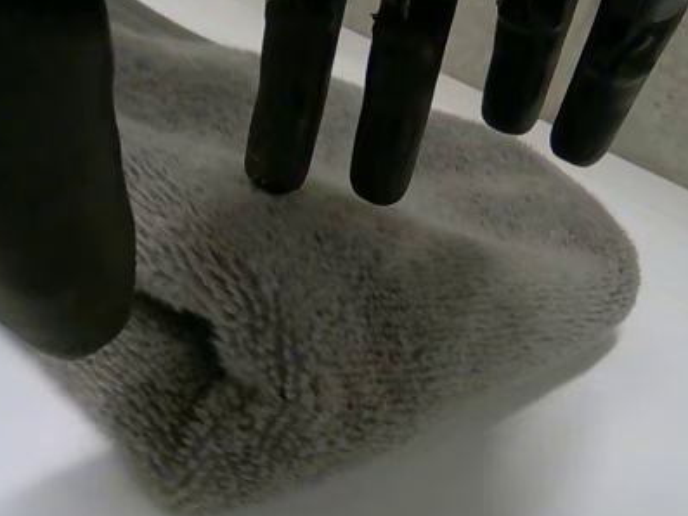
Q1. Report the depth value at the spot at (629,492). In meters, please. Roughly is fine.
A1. The camera is 0.21 m from the spot at (629,492).

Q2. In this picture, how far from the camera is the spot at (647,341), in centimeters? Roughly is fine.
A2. Close to 30 cm.

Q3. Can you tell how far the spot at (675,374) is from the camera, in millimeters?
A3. 283 mm, roughly.

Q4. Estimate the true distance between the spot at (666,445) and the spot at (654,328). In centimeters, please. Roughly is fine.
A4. ~9 cm

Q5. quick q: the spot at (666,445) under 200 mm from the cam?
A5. nope

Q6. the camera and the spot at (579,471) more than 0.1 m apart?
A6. yep

